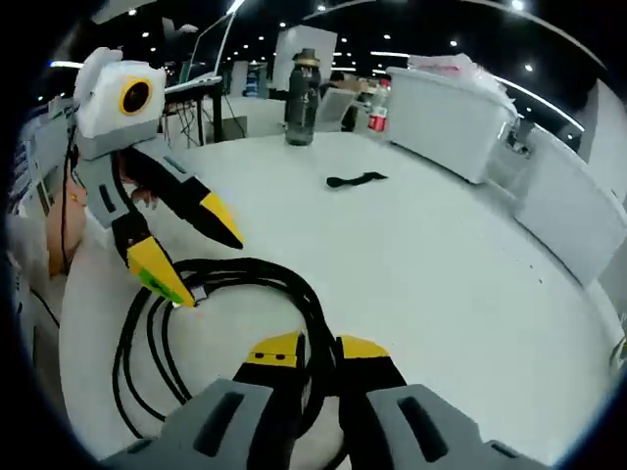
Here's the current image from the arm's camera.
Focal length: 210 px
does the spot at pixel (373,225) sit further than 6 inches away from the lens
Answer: Yes.
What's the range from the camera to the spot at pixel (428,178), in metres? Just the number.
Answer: 0.428
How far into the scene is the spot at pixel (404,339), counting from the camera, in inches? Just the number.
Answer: 5.2
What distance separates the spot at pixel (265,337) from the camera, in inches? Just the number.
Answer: 4.9
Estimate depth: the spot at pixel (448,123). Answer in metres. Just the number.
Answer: 0.447
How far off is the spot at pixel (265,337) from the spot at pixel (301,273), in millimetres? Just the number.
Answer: 64
